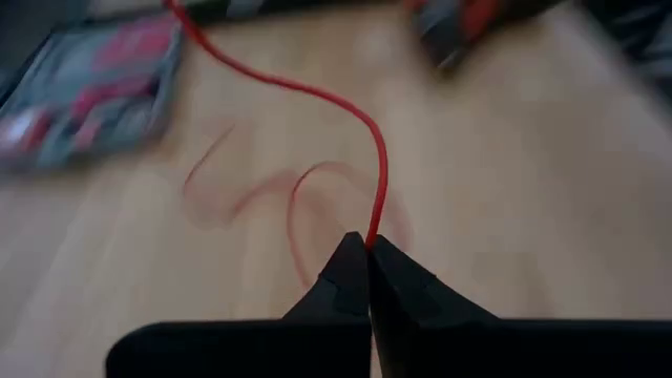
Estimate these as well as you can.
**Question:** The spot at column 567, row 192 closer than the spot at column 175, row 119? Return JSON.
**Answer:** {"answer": true}

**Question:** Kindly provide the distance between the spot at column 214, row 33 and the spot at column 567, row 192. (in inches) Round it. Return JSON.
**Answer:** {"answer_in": 20}

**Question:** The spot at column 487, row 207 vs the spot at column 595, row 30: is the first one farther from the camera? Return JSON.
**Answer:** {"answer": false}

